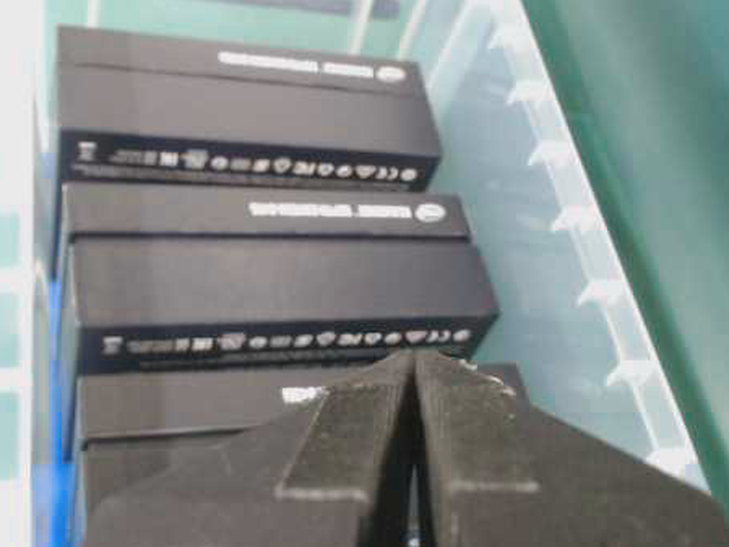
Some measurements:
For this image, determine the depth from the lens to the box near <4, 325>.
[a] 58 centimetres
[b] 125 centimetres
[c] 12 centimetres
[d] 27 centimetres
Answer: [d]
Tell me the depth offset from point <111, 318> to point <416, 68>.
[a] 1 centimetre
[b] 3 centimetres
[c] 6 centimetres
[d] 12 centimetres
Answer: [d]
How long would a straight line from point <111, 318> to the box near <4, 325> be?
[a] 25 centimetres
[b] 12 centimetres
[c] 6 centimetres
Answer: [c]
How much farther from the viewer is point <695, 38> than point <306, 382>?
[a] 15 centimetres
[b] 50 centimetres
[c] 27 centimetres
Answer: [c]
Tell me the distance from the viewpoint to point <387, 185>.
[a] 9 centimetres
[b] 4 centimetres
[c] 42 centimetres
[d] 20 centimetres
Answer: [c]
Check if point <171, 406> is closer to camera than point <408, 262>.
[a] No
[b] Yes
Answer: [b]
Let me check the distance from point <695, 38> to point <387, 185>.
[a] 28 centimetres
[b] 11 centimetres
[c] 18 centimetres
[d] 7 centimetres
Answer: [a]
